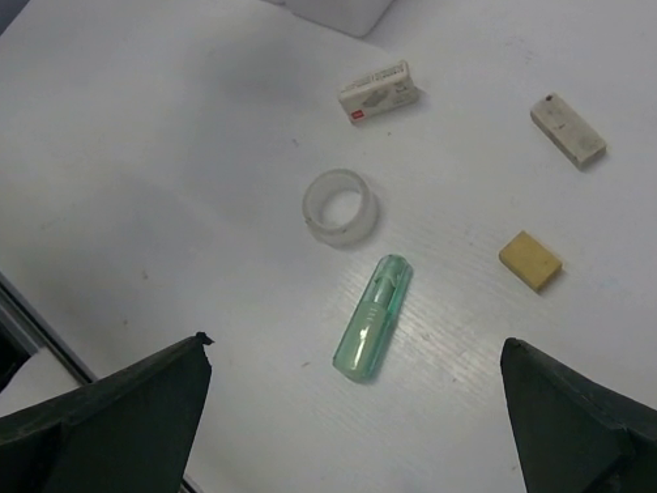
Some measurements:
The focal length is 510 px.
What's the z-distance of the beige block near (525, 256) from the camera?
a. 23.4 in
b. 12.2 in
b.
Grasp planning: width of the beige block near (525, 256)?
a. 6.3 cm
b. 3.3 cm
b.
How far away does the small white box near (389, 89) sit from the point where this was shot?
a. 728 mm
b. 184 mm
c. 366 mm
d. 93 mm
c.
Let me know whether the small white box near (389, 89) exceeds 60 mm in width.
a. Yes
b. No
b.
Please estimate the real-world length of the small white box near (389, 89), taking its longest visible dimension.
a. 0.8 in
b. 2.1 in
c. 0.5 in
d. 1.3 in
b.
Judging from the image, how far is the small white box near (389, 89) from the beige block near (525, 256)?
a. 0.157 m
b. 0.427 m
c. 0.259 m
a.
